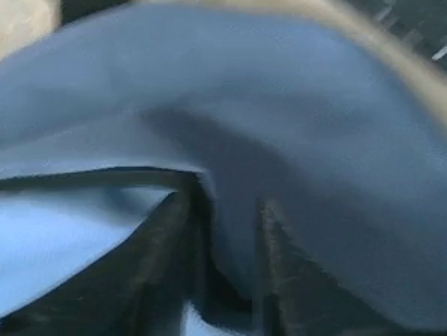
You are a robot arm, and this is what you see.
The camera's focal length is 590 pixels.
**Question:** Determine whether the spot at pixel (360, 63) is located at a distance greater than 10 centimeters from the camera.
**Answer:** Yes.

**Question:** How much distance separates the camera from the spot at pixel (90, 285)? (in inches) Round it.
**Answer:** Somewhere near 4 inches.

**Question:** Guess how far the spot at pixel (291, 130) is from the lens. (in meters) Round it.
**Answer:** Maybe 0.23 meters.

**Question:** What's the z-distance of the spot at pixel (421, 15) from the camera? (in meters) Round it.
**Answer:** Close to 0.20 meters.

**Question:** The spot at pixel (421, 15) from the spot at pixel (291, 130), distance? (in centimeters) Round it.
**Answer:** Roughly 6 centimeters.

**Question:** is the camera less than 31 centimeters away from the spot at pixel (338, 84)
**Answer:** Yes.

